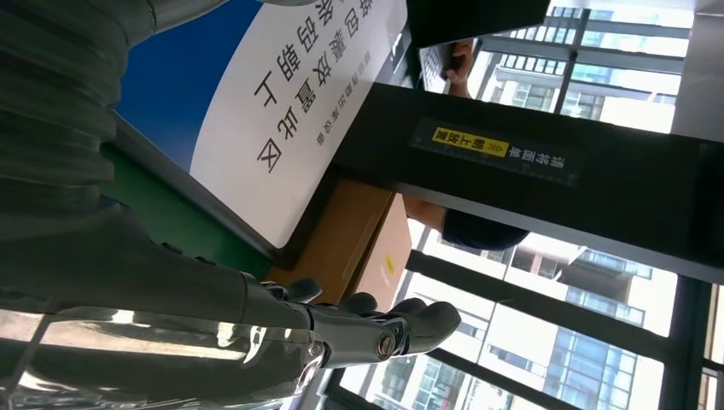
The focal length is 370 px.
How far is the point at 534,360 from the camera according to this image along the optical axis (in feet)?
6.763

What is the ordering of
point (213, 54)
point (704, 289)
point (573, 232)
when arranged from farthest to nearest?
1. point (704, 289)
2. point (573, 232)
3. point (213, 54)

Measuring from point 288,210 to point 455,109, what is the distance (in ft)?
0.864

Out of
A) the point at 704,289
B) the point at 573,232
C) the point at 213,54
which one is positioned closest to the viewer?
the point at 213,54

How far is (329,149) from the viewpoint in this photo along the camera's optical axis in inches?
19.69

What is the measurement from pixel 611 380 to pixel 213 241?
2296 mm

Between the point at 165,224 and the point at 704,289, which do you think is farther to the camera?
the point at 704,289

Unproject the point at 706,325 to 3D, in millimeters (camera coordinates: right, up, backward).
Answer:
(1814, -604, -1912)

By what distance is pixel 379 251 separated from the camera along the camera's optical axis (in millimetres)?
523

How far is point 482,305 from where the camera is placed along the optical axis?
2262 mm

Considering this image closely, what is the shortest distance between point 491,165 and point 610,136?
13.9cm

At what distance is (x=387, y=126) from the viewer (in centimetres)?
52.0

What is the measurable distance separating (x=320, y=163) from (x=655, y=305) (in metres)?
2.362

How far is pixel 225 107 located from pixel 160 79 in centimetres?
6.6

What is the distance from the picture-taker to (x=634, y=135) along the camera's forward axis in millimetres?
426

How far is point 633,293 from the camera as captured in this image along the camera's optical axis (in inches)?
81.92

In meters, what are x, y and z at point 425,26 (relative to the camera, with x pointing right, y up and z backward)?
(0.123, 0.347, -0.694)

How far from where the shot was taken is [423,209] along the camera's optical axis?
1093 mm

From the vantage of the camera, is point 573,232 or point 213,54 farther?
point 573,232

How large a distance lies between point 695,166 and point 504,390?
2.002 m

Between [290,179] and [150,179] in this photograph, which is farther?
[290,179]

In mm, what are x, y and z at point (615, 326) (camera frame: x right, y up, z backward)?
(1421, -650, -2025)

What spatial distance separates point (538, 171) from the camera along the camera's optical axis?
1.449 feet
